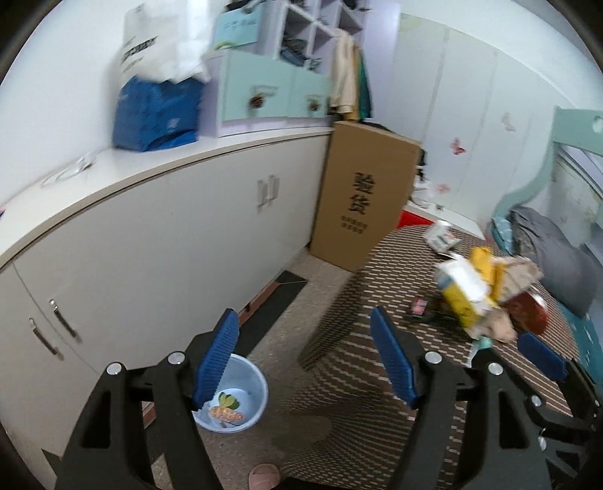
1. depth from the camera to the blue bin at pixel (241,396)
69.8 cm
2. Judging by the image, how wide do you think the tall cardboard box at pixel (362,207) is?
45.3 cm
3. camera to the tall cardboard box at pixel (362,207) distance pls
117.1 cm
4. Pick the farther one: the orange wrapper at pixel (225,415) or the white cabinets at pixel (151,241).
The orange wrapper
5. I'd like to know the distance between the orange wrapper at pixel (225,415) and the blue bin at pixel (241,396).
10.2 cm
